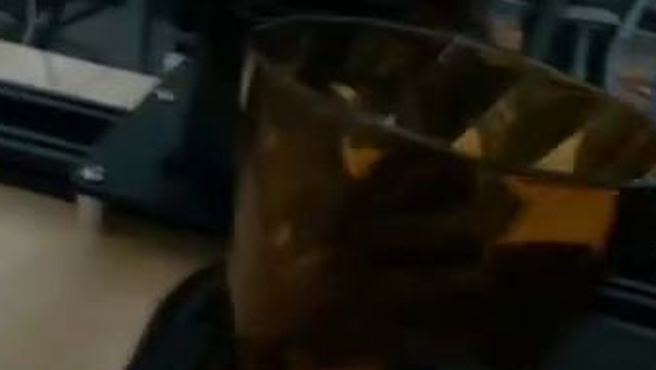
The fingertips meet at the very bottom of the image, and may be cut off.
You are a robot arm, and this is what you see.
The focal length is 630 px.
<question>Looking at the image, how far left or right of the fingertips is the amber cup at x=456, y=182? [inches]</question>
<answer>1.0 inches right, approximately.</answer>
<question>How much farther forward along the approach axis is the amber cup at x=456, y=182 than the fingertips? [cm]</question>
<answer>Around 1.5 centimeters to go.</answer>
